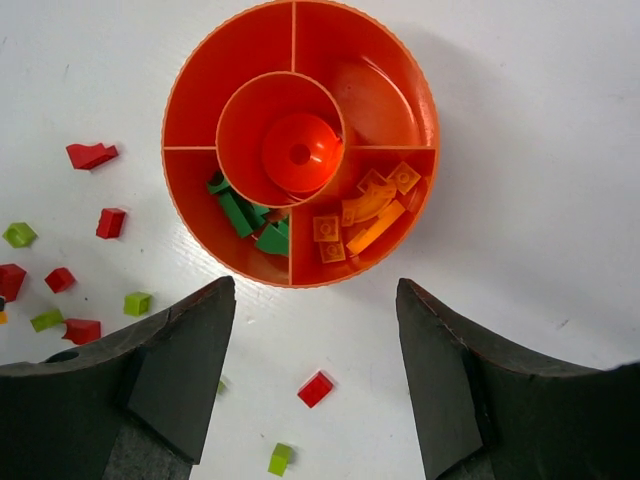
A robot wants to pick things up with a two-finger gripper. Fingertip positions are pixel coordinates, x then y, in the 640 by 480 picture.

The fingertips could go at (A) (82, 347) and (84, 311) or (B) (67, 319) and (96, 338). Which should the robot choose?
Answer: A

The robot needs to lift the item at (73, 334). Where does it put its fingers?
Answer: [[80, 308], [81, 350]]

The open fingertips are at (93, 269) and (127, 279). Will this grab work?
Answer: No

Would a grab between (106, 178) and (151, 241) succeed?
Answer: No

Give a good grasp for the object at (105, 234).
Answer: [[97, 215], [131, 229]]

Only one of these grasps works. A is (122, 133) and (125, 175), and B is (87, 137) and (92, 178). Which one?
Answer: B

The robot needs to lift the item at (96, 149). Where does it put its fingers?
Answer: [[86, 129], [106, 176]]

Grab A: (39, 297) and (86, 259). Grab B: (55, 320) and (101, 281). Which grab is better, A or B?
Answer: A

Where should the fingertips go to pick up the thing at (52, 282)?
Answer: [[50, 292], [76, 266]]

